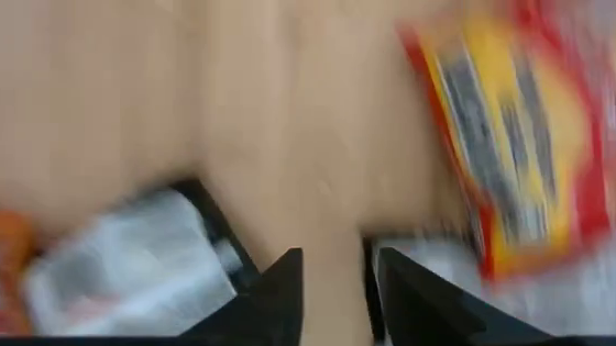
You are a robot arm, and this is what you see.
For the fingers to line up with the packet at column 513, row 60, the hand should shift 7.7 cm to the right.
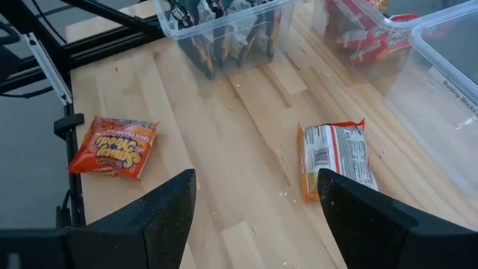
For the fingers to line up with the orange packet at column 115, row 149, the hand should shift 21.8 cm to the left.
